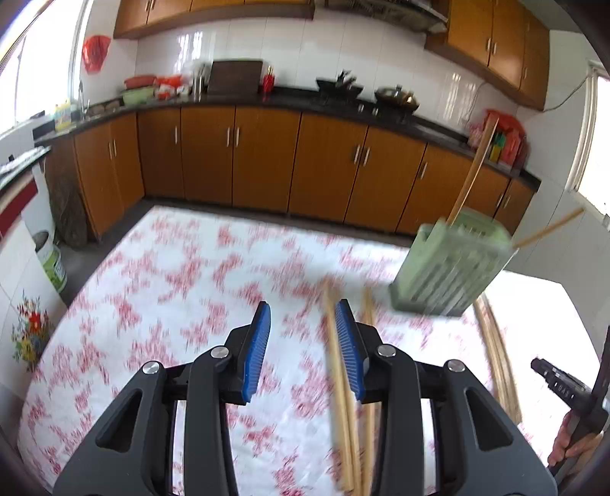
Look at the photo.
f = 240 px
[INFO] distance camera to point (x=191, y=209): 1.53m
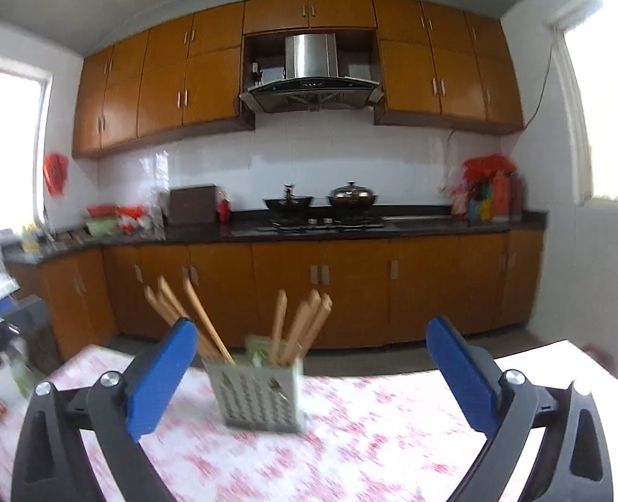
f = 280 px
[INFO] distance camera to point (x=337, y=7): 1.35m
